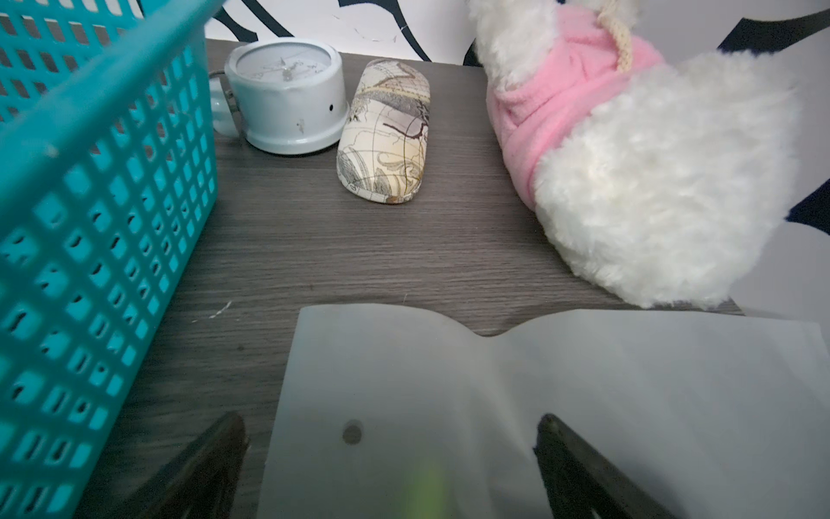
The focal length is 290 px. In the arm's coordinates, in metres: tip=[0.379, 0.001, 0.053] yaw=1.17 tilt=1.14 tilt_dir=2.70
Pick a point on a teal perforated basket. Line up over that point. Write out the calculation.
Teal perforated basket: pixel (108, 157)
Where the gripper would land: (393, 445)
Offset right in the image ≈ -0.101 m
Offset up in the image ≈ 0.064 m
Image right, in the arm's axes = (cos(yaw), sin(yaw)) = (cos(1.17), sin(1.17)) = (0.390, 0.921)
Image up, in the arm's axes = (-sin(yaw), cos(yaw)) = (-0.921, 0.390)
Move = offset right × image right + offset up × image up = -0.101 × (0.390, 0.921) + 0.064 × (-0.921, 0.390) = (-0.098, -0.068) m
Target = tip + move = (0.379, 0.001) + (-0.098, -0.068) = (0.281, -0.067) m
Length of the move = √((-0.098)² + (-0.068)²) = 0.119 m
Lined up before moving (within 0.02 m)? 0.119 ≥ 0.02, so no
